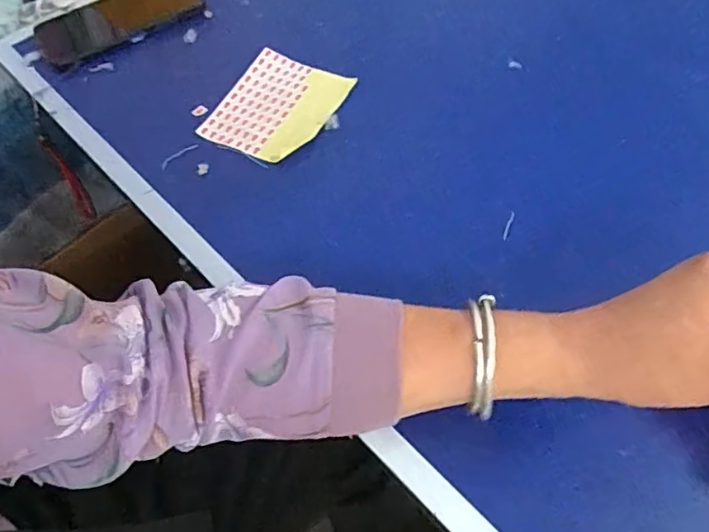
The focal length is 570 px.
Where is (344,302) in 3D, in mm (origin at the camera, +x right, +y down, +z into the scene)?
(-6, 21, 330)

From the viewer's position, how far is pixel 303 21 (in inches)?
23.36

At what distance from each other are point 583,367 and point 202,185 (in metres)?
0.316

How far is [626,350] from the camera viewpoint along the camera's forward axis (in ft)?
0.912

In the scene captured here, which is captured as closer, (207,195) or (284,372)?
(284,372)

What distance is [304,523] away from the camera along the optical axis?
584 millimetres

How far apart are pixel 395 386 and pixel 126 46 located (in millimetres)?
452

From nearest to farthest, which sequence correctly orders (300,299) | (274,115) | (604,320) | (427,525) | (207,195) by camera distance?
(604,320) < (300,299) < (207,195) < (274,115) < (427,525)

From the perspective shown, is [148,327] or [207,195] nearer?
[148,327]

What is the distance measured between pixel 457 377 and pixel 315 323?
0.081m

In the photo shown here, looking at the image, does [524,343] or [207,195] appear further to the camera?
[207,195]

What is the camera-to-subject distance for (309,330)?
313 millimetres

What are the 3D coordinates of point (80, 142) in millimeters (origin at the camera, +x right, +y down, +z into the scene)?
(-240, -108, 484)

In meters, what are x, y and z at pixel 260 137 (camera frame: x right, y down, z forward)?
(-0.083, -0.112, 0.489)

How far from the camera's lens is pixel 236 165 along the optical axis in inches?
18.45

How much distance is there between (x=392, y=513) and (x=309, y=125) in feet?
1.281

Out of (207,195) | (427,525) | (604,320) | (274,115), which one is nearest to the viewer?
(604,320)

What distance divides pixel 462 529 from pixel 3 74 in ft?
1.864

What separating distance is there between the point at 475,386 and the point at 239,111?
33.0 cm

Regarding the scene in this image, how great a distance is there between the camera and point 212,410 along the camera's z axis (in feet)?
1.029

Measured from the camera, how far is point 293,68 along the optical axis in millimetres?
532

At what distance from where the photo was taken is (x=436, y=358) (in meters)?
0.304

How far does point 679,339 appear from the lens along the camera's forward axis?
0.876 ft
